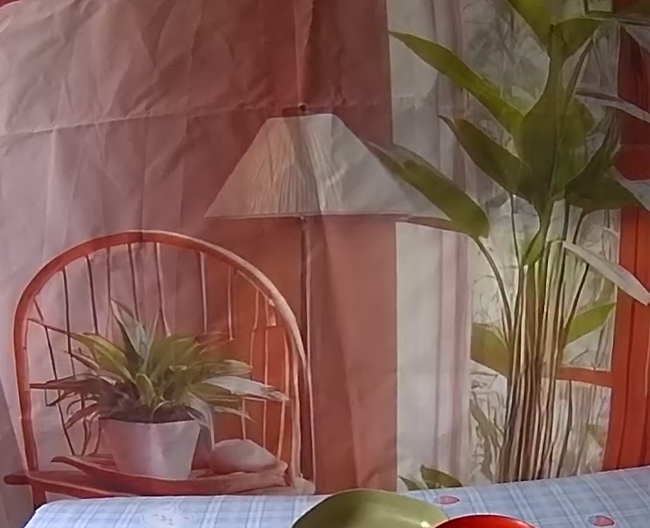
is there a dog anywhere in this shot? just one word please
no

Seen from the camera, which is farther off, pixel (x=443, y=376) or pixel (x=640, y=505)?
Pixel (x=443, y=376).

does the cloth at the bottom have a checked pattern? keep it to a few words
yes, it's checked

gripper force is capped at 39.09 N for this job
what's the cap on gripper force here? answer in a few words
39.09 N

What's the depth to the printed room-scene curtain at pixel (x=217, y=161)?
Around 77 cm.

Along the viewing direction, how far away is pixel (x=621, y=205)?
Around 75 cm.

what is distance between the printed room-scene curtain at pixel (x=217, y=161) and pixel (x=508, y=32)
Around 36 cm.

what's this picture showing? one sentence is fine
a creased printed backdrop of a room with a potted plant on a chair, a lamp and a tall leafy plant, behind a light blue cloth with the tops of a green and a red item at the bottom edge.

